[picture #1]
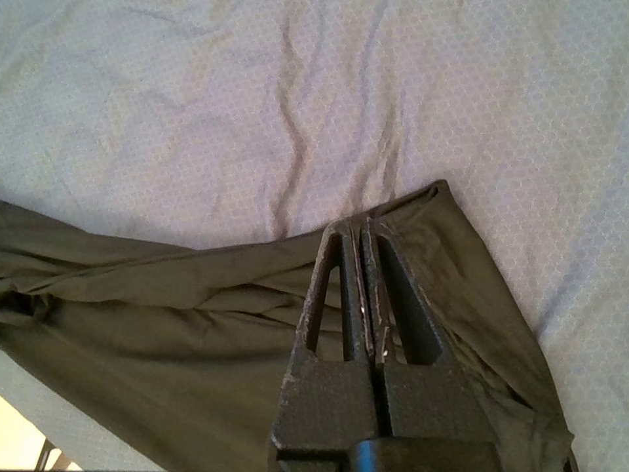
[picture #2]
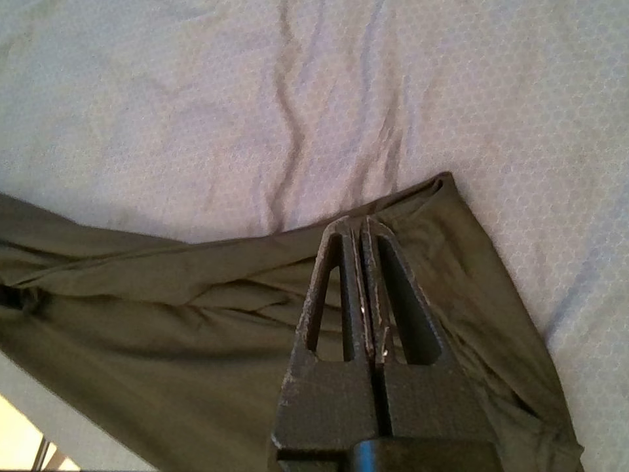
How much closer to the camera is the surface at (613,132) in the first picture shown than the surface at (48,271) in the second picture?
8.3 cm
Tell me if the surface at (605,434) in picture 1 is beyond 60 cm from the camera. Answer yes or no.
no
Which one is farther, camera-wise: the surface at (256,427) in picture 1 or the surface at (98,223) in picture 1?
the surface at (98,223) in picture 1
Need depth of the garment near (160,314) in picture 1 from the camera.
about 35.1 cm
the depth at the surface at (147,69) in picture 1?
about 40.8 cm
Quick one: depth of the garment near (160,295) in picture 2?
about 32.6 cm
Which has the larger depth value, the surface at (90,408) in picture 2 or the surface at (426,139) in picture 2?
the surface at (90,408) in picture 2
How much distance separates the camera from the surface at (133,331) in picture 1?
about 36.1 cm
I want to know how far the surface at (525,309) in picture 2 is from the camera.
about 25.4 cm
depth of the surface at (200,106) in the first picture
about 38.6 cm
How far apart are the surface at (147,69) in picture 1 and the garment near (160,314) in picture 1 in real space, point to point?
about 23.6 cm
